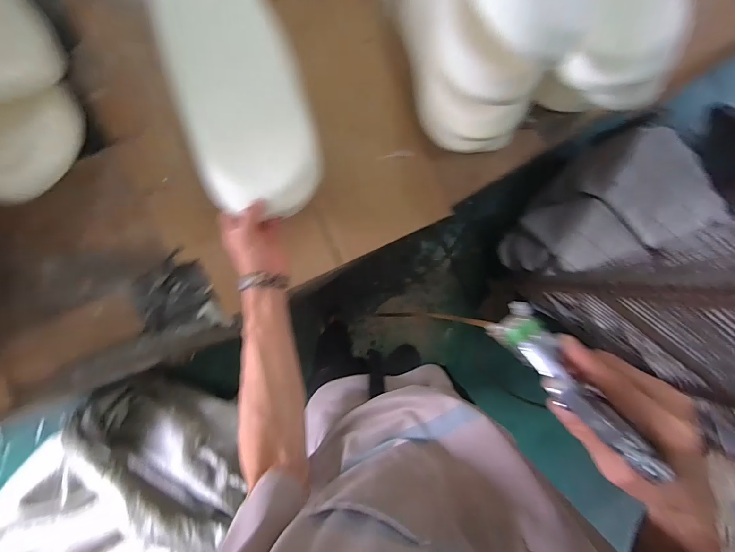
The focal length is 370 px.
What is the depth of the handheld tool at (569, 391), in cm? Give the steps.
Edges: (506, 315), (669, 481)
Real size across the line of sight ≈ 16.5 cm
Size in the image = √((669 − 506)² + (481 − 315)²) = 233 px
Depth = focal length × real size ÷ size in the image = 370 × 16.5 ÷ 233 = 26.2 cm
